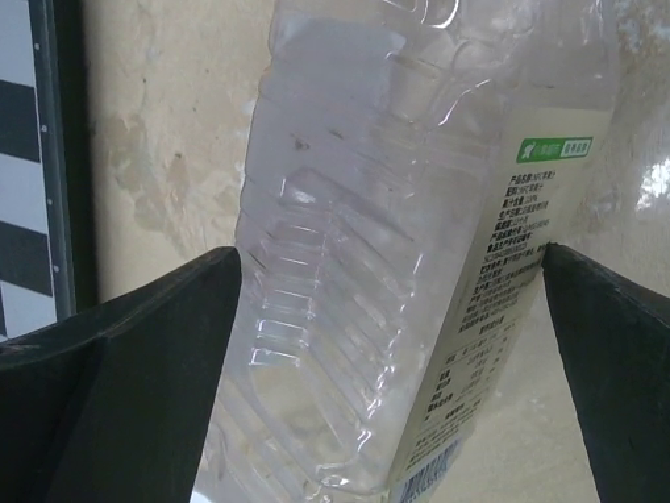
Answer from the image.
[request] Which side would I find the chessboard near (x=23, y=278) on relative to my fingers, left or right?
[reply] Left
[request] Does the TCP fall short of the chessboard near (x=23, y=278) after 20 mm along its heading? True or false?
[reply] True
